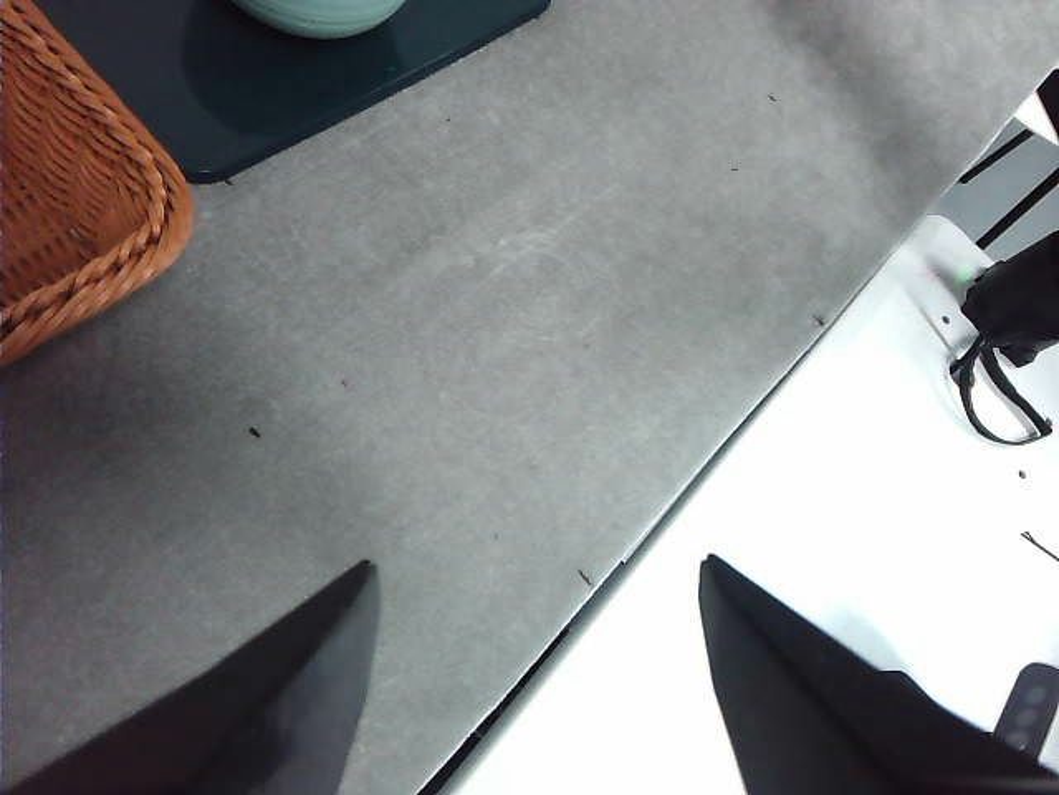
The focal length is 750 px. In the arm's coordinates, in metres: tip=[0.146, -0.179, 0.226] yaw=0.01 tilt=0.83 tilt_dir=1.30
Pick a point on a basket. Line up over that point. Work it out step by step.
Basket: at (75, 199)
Where the gripper would land: (394, 676)
Offset right in the image ≈ -0.144 m
Offset up in the image ≈ 0.173 m
Image right, in the arm's axes = (cos(yaw), sin(yaw)) = (cos(0.01), sin(0.01)) = (1.000, 0.010)
Image up, in the arm's axes = (-sin(yaw), cos(yaw)) = (-0.010, 1.000)
Move = offset right × image right + offset up × image up = -0.144 × (1.000, 0.010) + 0.173 × (-0.010, 1.000) = (-0.146, 0.172) m
New position = tip + move = (0.146, -0.179) + (-0.146, 0.172) = (0.000, -0.007) m
Length of the move = √((-0.146)² + 0.172²) = 0.226 m
Lined up to begin with (within 0.02 m)? 0.226 ≥ 0.02, so no
